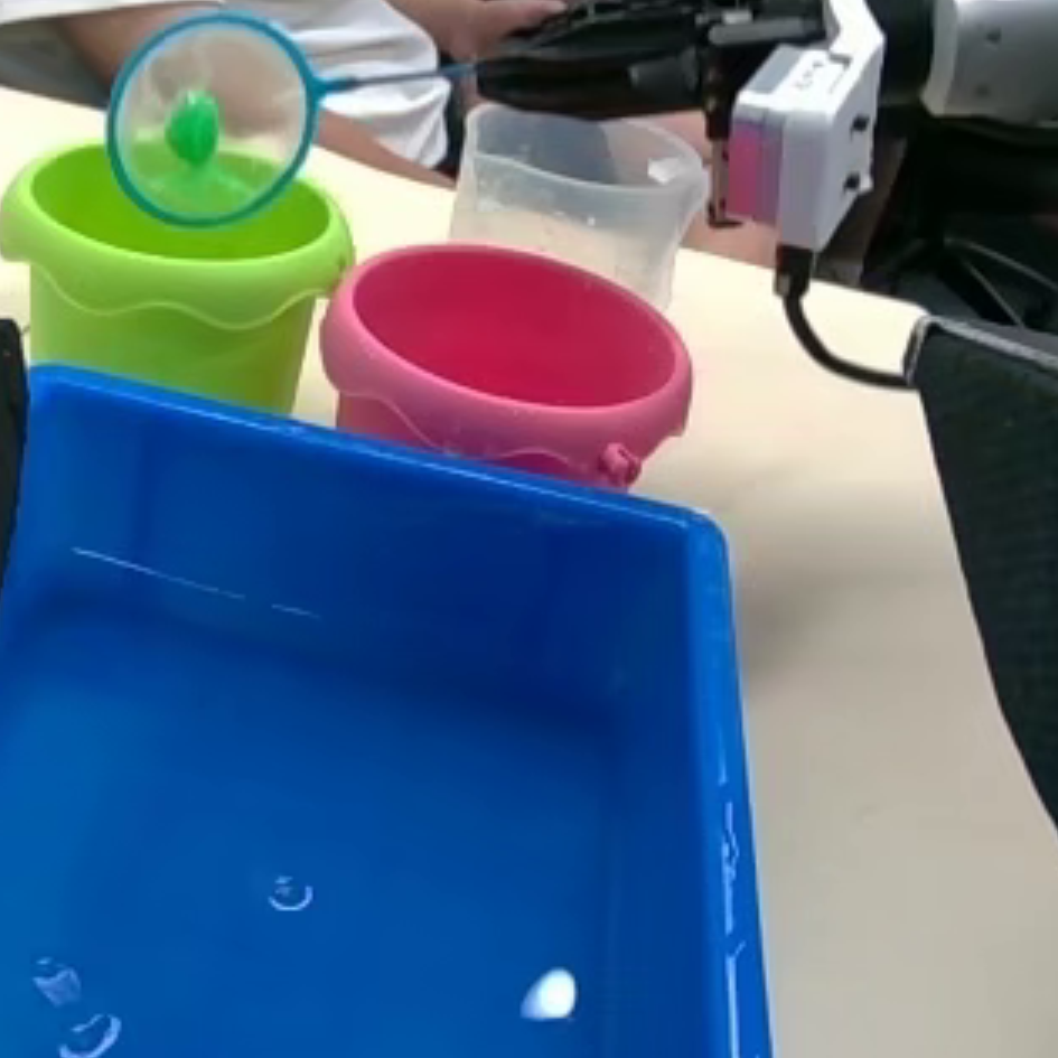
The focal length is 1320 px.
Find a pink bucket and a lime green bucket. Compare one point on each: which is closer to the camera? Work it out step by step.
Pink bucket: pixel (502, 357), depth: about 41.9 cm
Lime green bucket: pixel (136, 293), depth: about 37.8 cm
Compare the depths: 37.8 < 41.9
Closer to the camera: lime green bucket
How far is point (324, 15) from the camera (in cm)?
96.8
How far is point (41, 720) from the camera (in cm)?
32.7
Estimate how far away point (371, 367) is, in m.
0.36
